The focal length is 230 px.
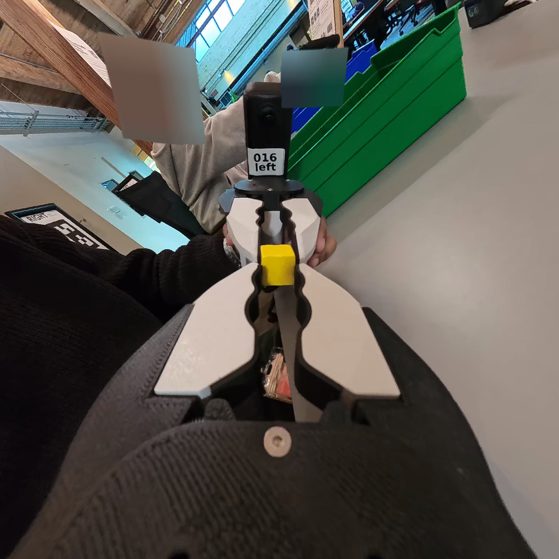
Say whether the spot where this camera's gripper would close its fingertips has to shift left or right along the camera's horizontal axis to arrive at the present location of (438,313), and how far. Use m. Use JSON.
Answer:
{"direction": "right", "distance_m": 0.120}

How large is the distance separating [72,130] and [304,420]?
240.93 inches

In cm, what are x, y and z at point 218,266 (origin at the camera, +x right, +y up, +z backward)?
(-9.0, 2.0, -34.8)

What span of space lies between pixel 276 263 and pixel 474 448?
0.109 m

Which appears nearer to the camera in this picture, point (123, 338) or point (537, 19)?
point (123, 338)

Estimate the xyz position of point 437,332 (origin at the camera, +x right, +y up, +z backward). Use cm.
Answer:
(11.3, -3.8, -16.9)

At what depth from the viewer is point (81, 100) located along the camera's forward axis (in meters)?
4.372

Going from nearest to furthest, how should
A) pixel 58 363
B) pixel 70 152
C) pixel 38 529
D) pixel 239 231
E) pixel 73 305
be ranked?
pixel 38 529, pixel 239 231, pixel 58 363, pixel 73 305, pixel 70 152

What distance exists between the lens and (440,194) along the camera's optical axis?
0.251 meters

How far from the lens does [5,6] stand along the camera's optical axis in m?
1.227

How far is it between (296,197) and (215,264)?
0.175 m

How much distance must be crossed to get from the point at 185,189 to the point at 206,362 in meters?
1.030

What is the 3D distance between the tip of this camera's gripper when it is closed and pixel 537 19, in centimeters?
55.4

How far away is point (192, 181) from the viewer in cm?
92.9

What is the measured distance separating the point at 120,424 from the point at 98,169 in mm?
5576

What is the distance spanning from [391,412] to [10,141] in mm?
5016

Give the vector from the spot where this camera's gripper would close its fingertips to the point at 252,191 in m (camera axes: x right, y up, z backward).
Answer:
(-0.026, 0.077, -0.080)

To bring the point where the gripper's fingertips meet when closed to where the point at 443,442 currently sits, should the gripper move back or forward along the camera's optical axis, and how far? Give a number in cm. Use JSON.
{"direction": "back", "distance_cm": 9.1}

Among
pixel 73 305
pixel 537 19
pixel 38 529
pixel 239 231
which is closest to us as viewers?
pixel 38 529

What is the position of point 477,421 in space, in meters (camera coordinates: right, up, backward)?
(0.107, -0.077, -0.127)

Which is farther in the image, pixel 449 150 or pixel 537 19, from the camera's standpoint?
pixel 537 19

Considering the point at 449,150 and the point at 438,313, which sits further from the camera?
the point at 449,150

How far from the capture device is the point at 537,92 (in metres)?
0.249

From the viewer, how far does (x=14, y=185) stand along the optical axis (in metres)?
3.014

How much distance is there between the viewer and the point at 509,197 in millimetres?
196

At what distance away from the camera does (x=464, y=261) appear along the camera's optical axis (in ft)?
0.615

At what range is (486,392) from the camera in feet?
0.433
